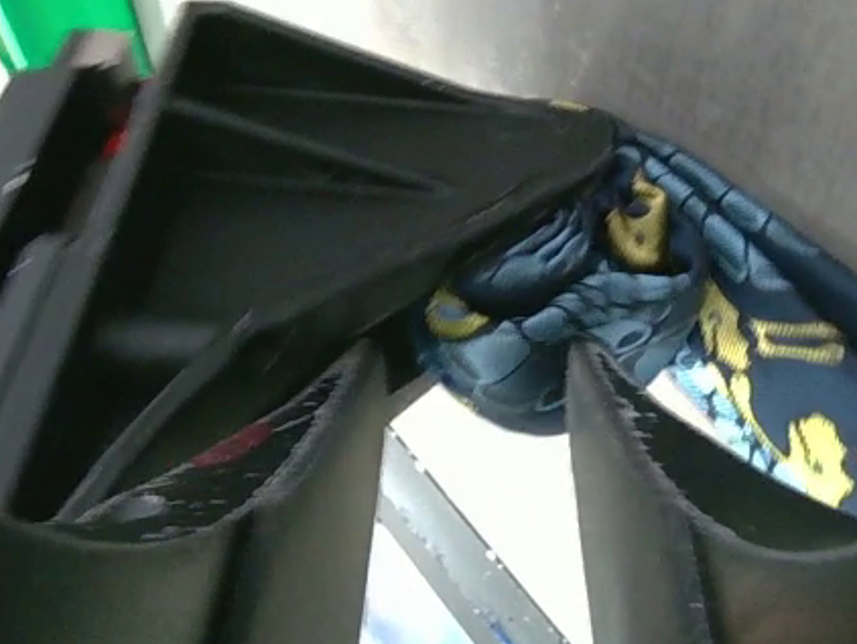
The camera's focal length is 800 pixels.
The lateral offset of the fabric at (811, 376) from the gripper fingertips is 57 mm right.
